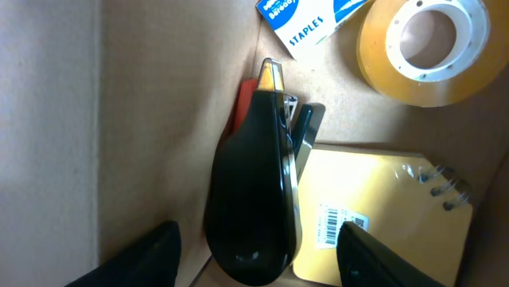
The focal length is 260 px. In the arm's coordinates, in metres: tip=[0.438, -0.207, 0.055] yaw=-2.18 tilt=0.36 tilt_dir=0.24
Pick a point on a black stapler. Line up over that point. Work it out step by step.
Black stapler: at (250, 191)
Spot straight below the gripper: (263, 218)
Gap right in the picture ≈ -0.006 m
Gap up in the picture ≈ 0.010 m
Picture right, in the arm's axes = (cos(yaw), sin(yaw)) = (cos(-2.18), sin(-2.18)) = (-0.572, -0.820)
Picture up, in the arm's axes = (-sin(yaw), cos(yaw)) = (0.820, -0.572)
Move = gap right × picture right + gap up × picture up = -0.006 × (-0.572, -0.820) + 0.010 × (0.820, -0.572) = (0.012, -0.001) m
New position = tip + move = (0.438, -0.207) + (0.012, -0.001) = (0.450, -0.208) m
Distance to move = √(0.012² + (-0.001)²) = 0.012 m
Lined up already (within 0.02 m)? 0.012 < 0.02, so yes
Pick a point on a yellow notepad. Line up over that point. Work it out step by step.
Yellow notepad: at (382, 208)
Spot straight below the gripper: (263, 218)
Gap right in the picture ≈ 0.052 m
Gap up in the picture ≈ -0.004 m
Picture right, in the arm's axes = (cos(yaw), sin(yaw)) = (cos(-2.18), sin(-2.18)) = (-0.572, -0.820)
Picture up, in the arm's axes = (-sin(yaw), cos(yaw)) = (0.820, -0.572)
Move = gap right × picture right + gap up × picture up = 0.052 × (-0.572, -0.820) + (-0.004) × (0.820, -0.572) = (-0.033, -0.040) m
New position = tip + move = (0.438, -0.207) + (-0.033, -0.040) = (0.405, -0.247) m
Distance to move = √((-0.033)² + (-0.040)²) = 0.052 m
Lined up already (within 0.02 m)? 0.052 ≥ 0.02, so no
